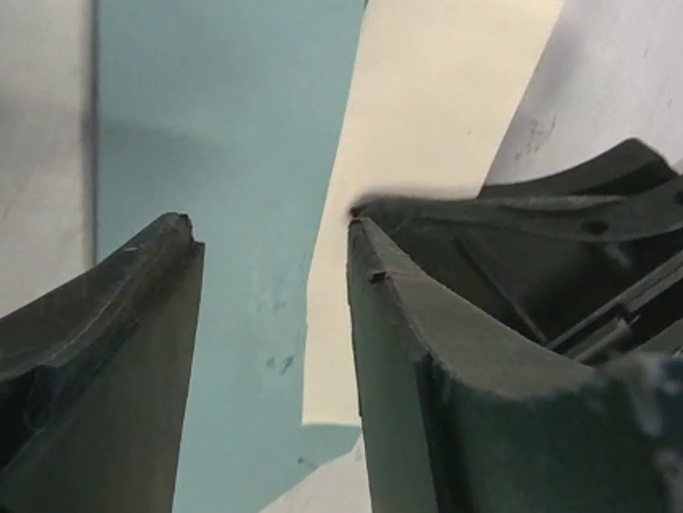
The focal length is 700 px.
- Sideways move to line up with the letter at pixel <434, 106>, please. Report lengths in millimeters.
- Should be 53 mm to the right.
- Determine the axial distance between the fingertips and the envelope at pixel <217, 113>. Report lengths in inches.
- The envelope at pixel <217, 113>: 2.0 in.
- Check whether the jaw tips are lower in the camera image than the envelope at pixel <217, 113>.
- Yes.
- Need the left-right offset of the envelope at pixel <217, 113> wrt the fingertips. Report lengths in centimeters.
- 1.6 cm to the left, approximately.
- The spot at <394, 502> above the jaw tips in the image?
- No.
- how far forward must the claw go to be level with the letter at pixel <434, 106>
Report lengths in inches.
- Still 3.3 in.
